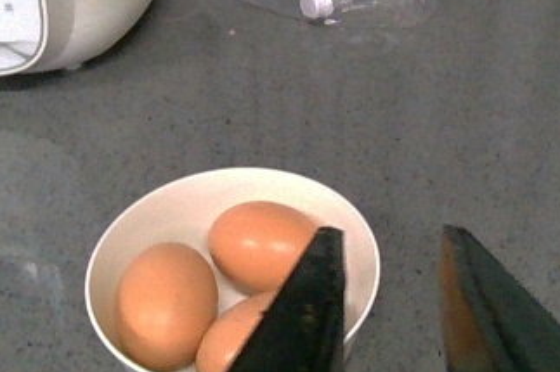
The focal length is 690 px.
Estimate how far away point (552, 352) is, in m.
0.072
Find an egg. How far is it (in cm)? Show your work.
Position in the image: (167, 307)
Opposite edges: (117, 307), (217, 307)
Apparent span = 217 − 117 = 100 px
Physical span ≈ 4.0 cm
Distance = focal length × physical span ÷ apparent span = 690 × 4.0 ÷ 100 = 27.6 cm
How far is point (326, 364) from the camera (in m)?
0.073
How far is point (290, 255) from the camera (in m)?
0.302
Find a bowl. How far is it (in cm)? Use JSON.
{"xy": [182, 208], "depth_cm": 32.6}
